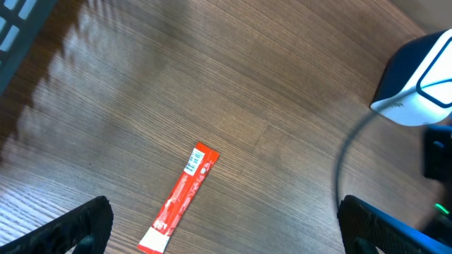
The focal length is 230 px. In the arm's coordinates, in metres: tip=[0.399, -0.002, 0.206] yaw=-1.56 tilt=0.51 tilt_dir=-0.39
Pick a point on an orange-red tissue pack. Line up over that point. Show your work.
Orange-red tissue pack: pixel (205, 156)
Going straight down, the gripper lands at: (190, 154)
Gap right in the picture ≈ 0.019 m
Gap up in the picture ≈ -0.002 m
Picture right, in the arm's axes = (cos(yaw), sin(yaw)) = (cos(-1.56), sin(-1.56)) = (0.011, -1.000)
Picture up, in the arm's axes = (-sin(yaw), cos(yaw)) = (1.000, 0.011)
Move = gap right · picture right + gap up · picture up = 0.019 · (0.011, -1.000) + (-0.002) · (1.000, 0.011) = (-0.002, -0.019) m
Target = tip + move = (0.399, -0.002) + (-0.002, -0.019) = (0.397, -0.021) m
Distance to move = √((-0.002)² + (-0.019)²) = 0.019 m
Lined up already (within 0.02 m)? 0.019 < 0.02, so yes
